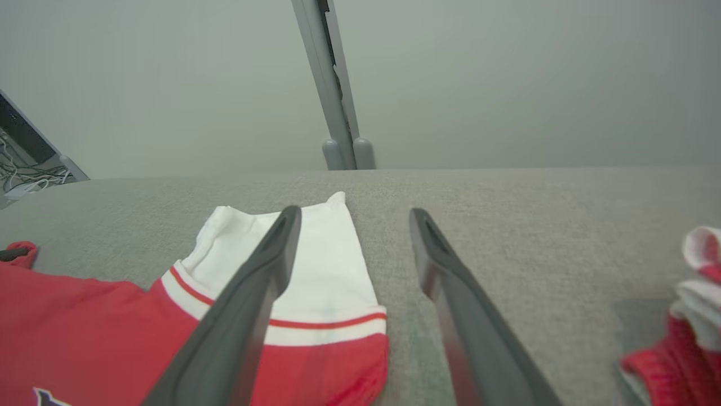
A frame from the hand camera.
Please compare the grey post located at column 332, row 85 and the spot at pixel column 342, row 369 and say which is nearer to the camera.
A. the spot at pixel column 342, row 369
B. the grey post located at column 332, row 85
A

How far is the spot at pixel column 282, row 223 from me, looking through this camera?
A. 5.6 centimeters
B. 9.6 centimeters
B

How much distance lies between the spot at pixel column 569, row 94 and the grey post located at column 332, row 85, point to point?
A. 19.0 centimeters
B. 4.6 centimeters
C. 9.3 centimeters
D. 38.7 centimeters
D

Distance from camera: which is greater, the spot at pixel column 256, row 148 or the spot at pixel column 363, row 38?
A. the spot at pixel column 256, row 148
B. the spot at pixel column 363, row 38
A

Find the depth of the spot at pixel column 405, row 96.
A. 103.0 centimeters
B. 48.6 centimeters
B

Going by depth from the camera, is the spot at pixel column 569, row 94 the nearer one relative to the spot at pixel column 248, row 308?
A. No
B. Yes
A

